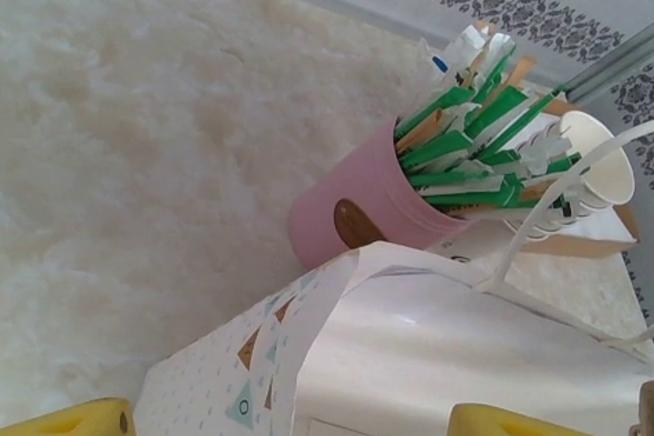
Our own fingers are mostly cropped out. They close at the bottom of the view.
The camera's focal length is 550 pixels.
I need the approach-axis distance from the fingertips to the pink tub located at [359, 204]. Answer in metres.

0.317

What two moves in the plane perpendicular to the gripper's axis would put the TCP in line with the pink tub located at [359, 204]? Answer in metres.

0.052 to the right, 0.095 down

